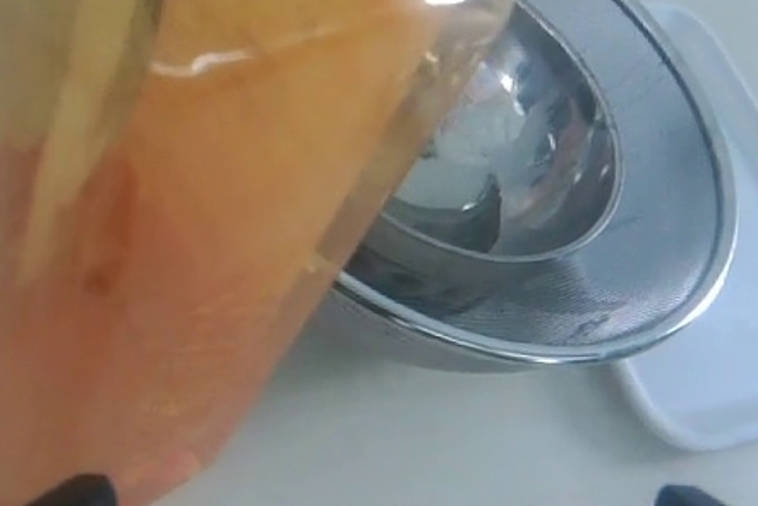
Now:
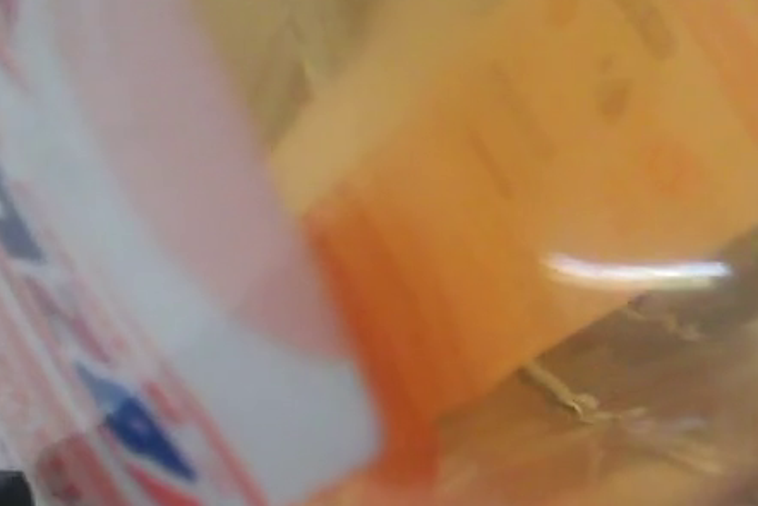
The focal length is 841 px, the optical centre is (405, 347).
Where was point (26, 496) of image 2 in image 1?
on the gripper
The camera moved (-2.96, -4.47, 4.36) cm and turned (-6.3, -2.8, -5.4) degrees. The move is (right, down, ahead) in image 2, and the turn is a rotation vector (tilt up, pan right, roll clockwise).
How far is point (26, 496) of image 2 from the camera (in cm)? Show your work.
Same point in image 1: it moves with the camera, so can't triangulate
Depth ≈ 11.6 cm
